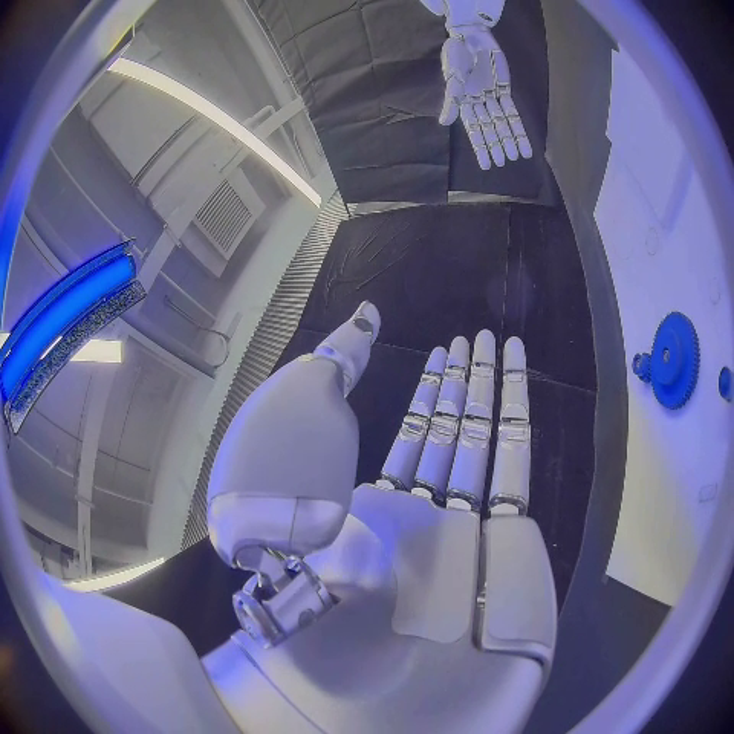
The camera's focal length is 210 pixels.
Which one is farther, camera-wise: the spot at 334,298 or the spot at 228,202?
I'd go with the spot at 228,202.

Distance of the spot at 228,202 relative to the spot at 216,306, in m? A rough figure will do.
Roughly 0.8 meters in a straight line.

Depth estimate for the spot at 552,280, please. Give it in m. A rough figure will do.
I'd estimate 0.6 meters.

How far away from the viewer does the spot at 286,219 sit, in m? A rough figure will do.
Close to 1.8 meters.

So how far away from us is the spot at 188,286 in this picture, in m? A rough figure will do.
It's roughly 1.3 meters from the lens.

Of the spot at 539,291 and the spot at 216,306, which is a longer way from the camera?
The more distant is the spot at 216,306.

